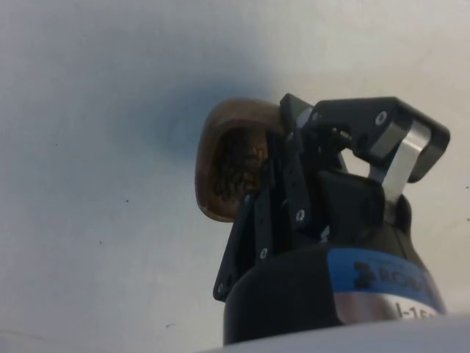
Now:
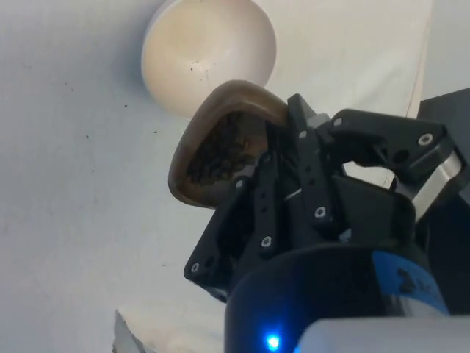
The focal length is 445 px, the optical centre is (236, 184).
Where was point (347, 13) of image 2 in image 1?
out of view
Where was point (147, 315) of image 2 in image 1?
out of view
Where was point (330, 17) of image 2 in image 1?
out of view
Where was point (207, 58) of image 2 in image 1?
out of view
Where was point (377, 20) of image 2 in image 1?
out of view
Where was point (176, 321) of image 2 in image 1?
out of view
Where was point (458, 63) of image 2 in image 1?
out of view
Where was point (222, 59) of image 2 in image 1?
out of view
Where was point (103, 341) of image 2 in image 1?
out of view
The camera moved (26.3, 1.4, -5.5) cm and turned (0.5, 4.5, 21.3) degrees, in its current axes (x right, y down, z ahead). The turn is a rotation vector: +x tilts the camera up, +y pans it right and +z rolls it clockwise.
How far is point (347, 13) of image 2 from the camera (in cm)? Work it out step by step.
Same point in image 1: out of view, so can't triangulate
Estimated depth ≈ 44.8 cm
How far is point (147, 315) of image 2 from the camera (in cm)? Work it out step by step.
Same point in image 1: out of view, so can't triangulate
Estimated depth ≈ 68.7 cm
